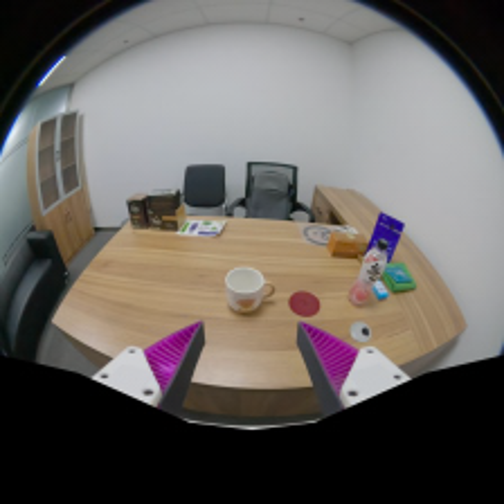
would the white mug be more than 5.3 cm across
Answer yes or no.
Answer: yes
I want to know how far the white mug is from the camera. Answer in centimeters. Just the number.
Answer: 42.9
